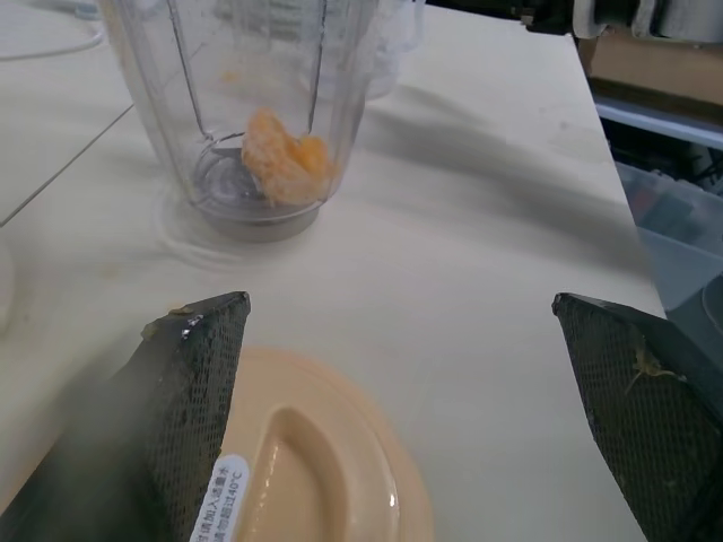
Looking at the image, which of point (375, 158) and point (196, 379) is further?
point (375, 158)

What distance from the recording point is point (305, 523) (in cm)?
15.1

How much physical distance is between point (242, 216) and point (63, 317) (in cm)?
9.6

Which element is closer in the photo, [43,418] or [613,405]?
[613,405]

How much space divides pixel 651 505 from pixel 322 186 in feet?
0.67

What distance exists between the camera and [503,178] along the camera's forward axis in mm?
331

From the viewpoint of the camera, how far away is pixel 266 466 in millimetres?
160

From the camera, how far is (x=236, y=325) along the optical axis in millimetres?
93

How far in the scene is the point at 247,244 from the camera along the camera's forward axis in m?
0.26

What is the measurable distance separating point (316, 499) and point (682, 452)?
0.411 ft

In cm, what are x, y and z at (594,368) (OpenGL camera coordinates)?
(4.4, -1.8, -8.3)

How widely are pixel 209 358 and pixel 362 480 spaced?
0.10 m

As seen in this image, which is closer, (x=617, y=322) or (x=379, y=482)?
(x=617, y=322)

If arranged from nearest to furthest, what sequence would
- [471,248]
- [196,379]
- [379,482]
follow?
[196,379] → [379,482] → [471,248]

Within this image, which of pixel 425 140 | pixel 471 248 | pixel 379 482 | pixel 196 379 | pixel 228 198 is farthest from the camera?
pixel 425 140

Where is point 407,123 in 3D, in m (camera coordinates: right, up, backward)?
(0.039, 0.123, -0.367)

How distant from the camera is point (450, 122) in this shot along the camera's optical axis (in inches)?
14.90

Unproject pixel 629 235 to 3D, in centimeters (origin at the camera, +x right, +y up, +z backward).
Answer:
(18.6, 2.7, -30.7)

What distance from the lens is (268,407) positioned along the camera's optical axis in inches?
6.44

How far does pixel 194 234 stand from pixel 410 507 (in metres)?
0.18

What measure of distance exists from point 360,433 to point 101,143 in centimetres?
26.7

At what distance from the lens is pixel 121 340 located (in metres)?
0.21

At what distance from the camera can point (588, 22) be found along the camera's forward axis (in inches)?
10.91
